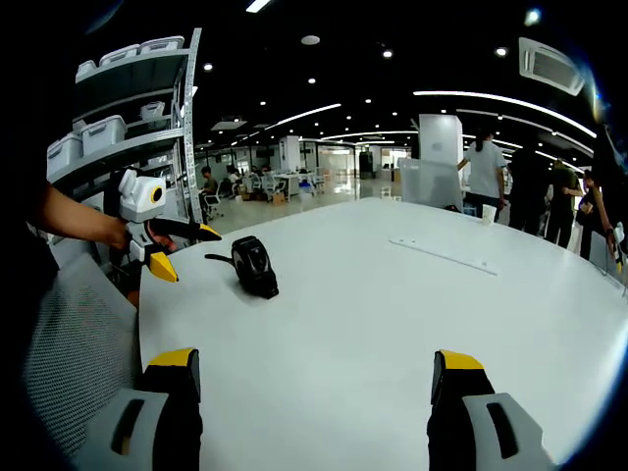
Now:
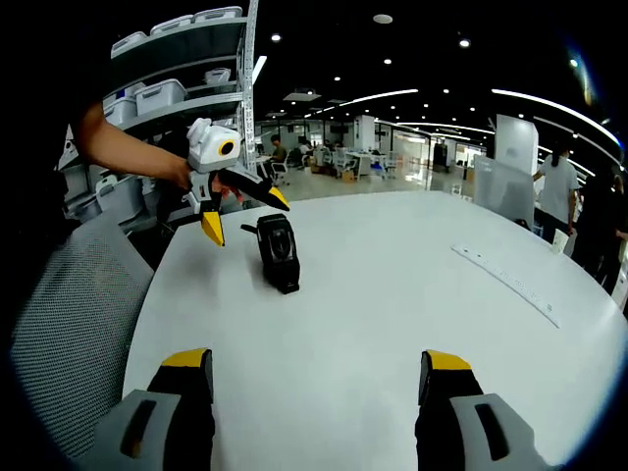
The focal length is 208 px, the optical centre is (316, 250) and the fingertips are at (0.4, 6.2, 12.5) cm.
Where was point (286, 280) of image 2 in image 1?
[267, 287]
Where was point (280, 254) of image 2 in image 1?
[259, 267]
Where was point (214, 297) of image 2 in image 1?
[207, 314]
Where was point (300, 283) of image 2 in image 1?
[278, 288]
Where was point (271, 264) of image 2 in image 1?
[252, 277]
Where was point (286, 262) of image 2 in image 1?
[264, 273]
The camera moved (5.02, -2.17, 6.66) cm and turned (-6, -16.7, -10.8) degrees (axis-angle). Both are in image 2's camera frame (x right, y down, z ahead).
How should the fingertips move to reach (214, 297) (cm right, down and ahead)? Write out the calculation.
In image 1: (207, 314)
Lens distortion: too large to triangulate
Depth by eye ≈ 25.8 cm
Right of the camera ≈ -14.2 cm
Down from the camera ≈ 6.6 cm
From the fingertips = (right, down, depth) - fingertips = (-14.2, 6.6, 25.8) - (0.4, 6.2, 12.5) = (-14.6, 0.4, 13.3) cm
Would closing now pinch that exact spot? no
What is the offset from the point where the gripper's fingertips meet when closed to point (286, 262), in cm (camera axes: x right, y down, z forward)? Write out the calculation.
In image 1: (264, 273)
Lens distortion: small
Without the rotation = (264, 273) rotated by (6, 16.7, 10.8) degrees = (324, 247)
Shift in x = 324 - 286 = 38 px
Pixels from centre = 324 - 316 = 8 px
Depth = (focal length * move right - pixels from centre * move ahead) / shift = (208 * 5.02 - 8 * 6.66) / 38 = (1044.16 - 53.28) / 38 = 990.88 / 38 = 26.1 cm
Right of the camera ≈ -3.9 cm
Down from the camera ≈ 1.6 cm
From the fingertips = (right, down, depth) - fingertips = (-3.9, 1.6, 26.1) - (0.4, 6.2, 12.5) = (-4.3, -4.6, 13.6) cm
Would closing now pinch that exact spot? no
